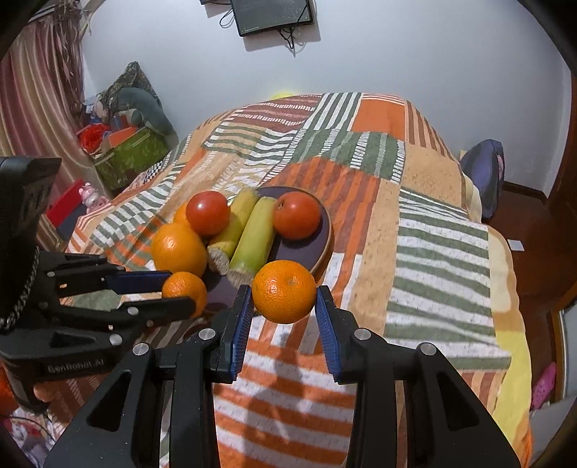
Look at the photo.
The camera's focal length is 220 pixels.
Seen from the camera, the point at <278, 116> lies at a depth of 0.476 meters.
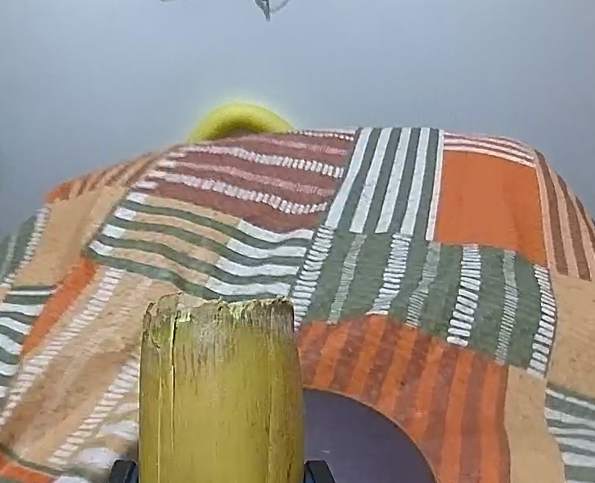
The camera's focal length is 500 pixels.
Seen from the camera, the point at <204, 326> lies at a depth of 0.099 meters.
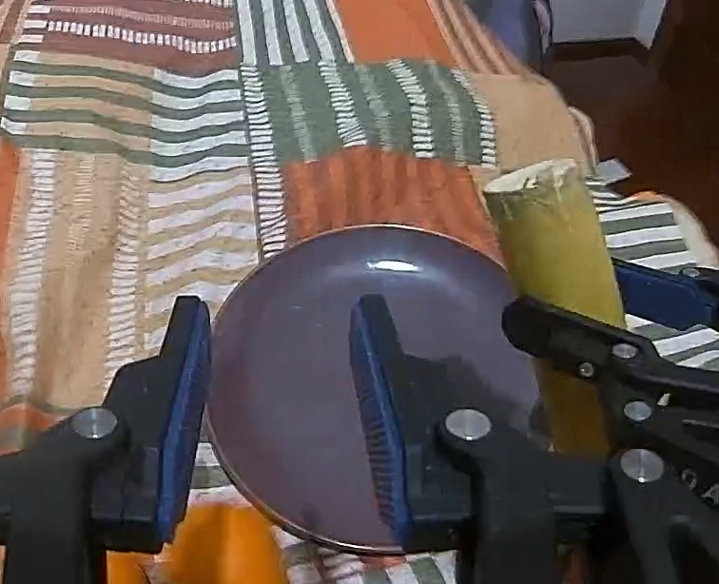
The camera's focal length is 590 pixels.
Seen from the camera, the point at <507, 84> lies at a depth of 0.538 meters.
